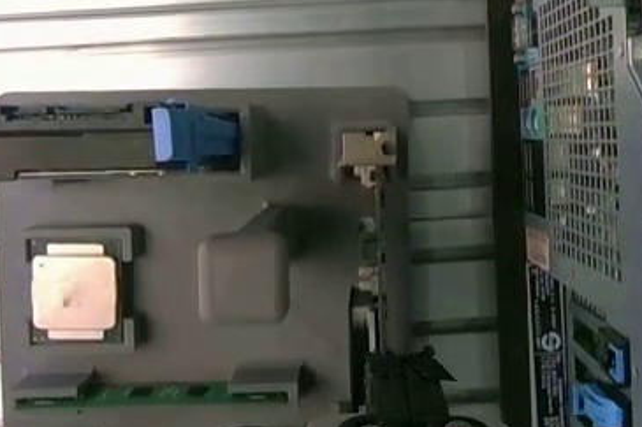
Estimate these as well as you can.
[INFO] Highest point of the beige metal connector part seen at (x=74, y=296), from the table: 2.1 centimetres
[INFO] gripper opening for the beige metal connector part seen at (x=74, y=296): 4.3 centimetres
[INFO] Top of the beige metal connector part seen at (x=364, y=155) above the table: 11.7 centimetres
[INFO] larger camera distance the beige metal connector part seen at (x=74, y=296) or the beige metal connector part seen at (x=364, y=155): The beige metal connector part seen at (x=74, y=296)
